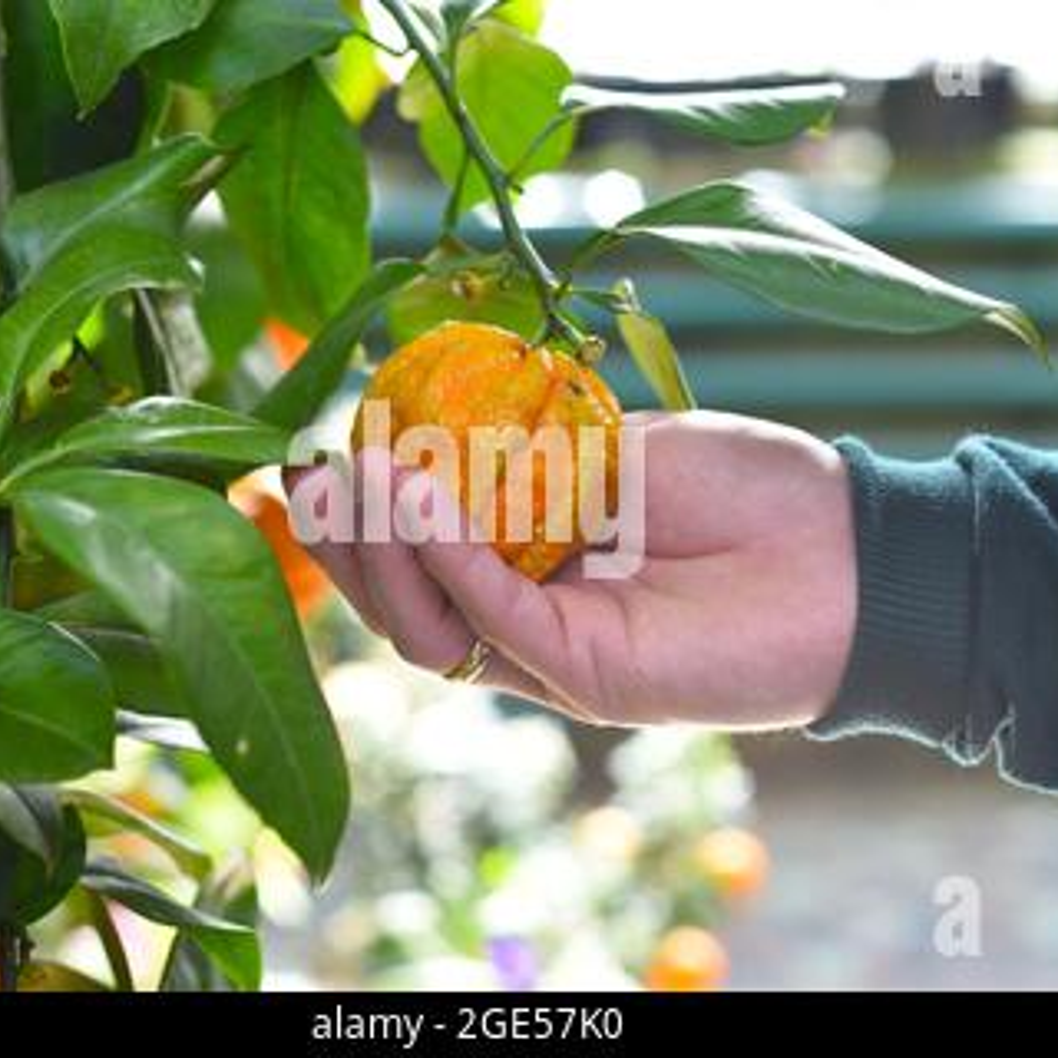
Judging from the image, the ribbed cuff is about 8.1 centimetres long.
The actual length of the orange citrus fruit at x=517, y=457 is close to 7.0 centimetres.
